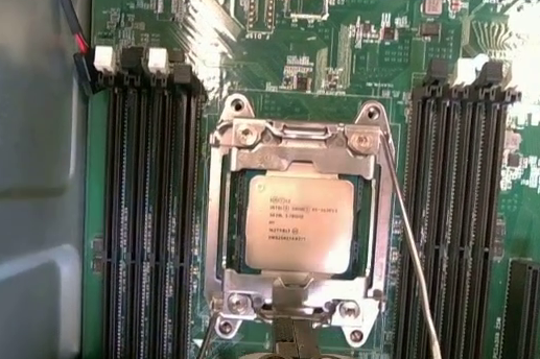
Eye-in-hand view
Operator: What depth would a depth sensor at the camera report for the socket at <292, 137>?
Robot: 165 mm
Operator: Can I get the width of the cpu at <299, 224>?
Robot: 43 mm
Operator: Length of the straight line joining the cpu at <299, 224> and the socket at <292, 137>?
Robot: 35 mm
